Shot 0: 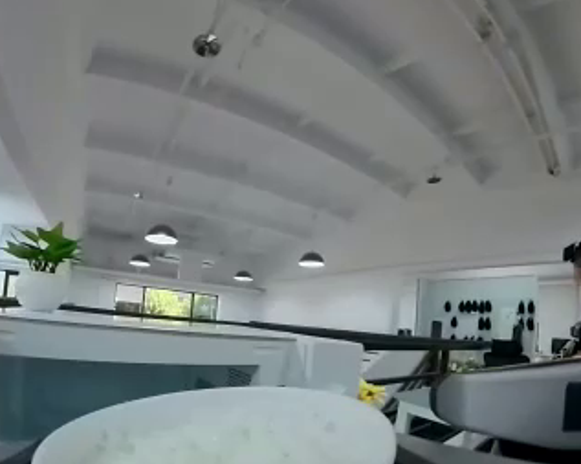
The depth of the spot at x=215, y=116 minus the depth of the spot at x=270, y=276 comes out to -257 cm.
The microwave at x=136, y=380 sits 36 cm from the camera.
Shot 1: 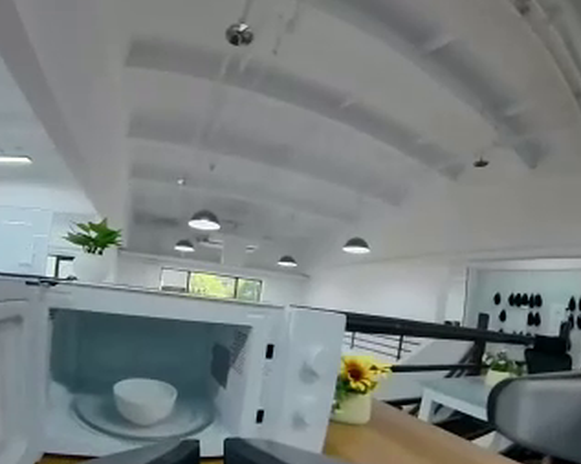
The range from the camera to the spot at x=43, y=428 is 19 cm.
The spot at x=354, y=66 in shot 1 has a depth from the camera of 330 cm.
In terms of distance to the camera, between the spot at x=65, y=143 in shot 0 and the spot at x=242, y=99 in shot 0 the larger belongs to the spot at x=242, y=99 in shot 0.
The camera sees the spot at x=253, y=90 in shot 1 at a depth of 361 cm.
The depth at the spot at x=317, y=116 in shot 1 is 420 cm.
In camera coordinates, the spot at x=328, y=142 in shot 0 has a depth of 442 cm.
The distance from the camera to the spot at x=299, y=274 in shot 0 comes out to 649 cm.
